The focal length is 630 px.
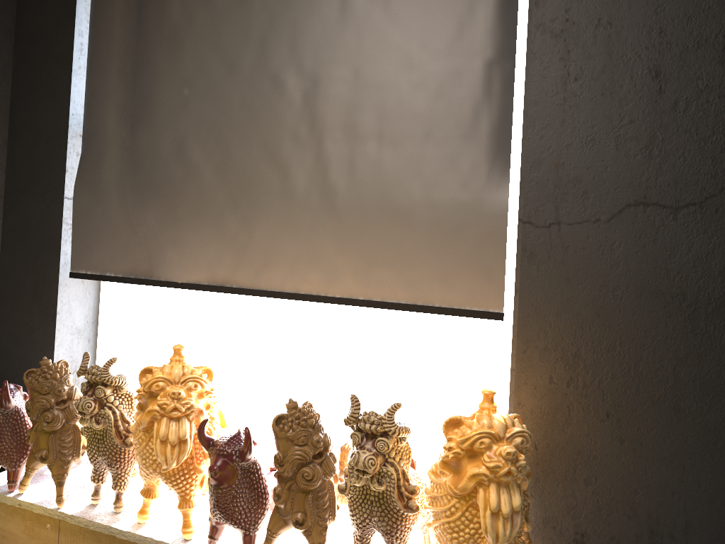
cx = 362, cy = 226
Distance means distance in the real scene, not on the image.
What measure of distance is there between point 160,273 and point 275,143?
0.84 m

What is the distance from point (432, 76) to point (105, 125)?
1.68m

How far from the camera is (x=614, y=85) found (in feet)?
6.61

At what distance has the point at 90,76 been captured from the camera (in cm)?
317

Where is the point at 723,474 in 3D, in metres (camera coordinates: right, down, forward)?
(1.07, 0.73, 1.86)

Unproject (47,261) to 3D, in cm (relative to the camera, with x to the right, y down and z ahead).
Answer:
(-162, 18, 323)

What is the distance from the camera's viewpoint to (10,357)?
10.8 ft

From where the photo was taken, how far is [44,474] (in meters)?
2.60

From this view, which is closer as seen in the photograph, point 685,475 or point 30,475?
point 685,475

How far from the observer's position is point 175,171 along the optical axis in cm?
291

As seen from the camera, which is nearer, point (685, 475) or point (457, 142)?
point (685, 475)

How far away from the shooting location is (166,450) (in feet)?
6.67

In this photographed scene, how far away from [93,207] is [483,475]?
234cm

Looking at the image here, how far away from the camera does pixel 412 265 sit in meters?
2.48

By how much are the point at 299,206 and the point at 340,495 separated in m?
1.16

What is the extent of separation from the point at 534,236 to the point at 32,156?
2.64 m

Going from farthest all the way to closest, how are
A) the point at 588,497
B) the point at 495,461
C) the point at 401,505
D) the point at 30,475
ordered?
the point at 30,475 > the point at 588,497 > the point at 401,505 > the point at 495,461

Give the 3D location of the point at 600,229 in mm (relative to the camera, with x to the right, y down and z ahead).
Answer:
(766, 8, 2013)

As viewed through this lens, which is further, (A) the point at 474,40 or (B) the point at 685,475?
(A) the point at 474,40

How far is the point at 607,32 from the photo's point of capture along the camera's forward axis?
2.03 metres

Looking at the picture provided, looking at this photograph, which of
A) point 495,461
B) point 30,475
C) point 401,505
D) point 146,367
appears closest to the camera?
point 495,461

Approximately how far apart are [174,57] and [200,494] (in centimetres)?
192

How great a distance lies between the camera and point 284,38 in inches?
108
